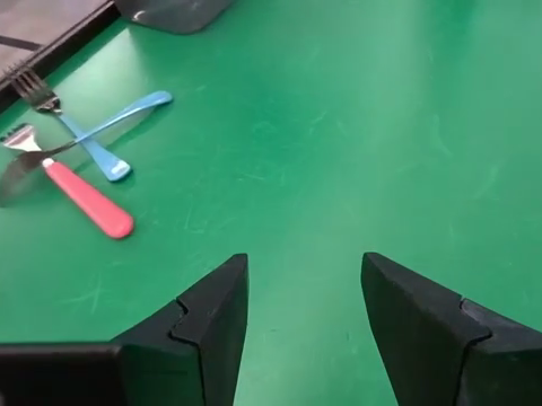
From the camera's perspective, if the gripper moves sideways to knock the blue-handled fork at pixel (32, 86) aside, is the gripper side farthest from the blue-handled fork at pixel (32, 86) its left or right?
Right

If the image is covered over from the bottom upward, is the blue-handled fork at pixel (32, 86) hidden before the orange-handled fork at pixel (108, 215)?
No

